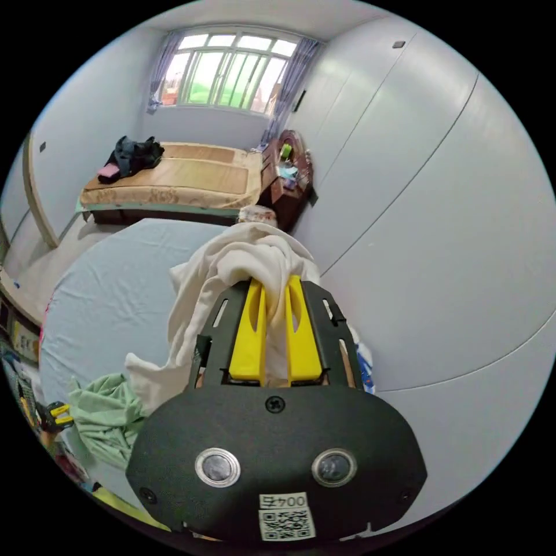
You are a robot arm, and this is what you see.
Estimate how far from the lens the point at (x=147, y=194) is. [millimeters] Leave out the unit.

1234

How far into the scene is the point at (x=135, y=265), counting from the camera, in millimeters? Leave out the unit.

475

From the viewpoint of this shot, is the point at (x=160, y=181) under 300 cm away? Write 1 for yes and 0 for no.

1

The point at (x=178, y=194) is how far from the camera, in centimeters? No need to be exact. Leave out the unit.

132

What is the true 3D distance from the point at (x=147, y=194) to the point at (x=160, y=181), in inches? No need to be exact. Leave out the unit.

8

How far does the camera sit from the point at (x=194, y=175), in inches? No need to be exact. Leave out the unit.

58

